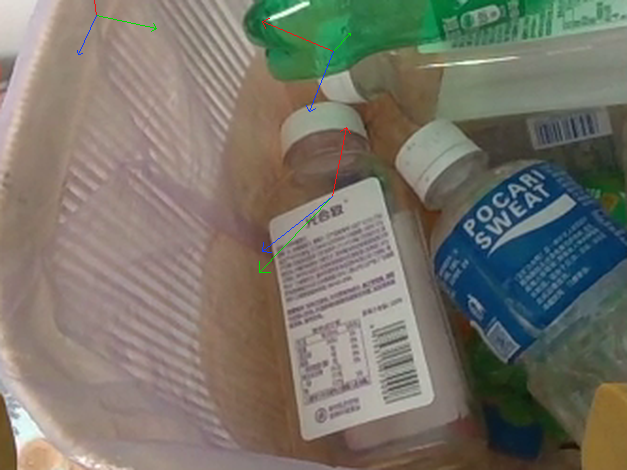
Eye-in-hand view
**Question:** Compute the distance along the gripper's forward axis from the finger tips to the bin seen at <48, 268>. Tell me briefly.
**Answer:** Estimated 9.0 cm.

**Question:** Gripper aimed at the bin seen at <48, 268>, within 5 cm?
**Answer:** no

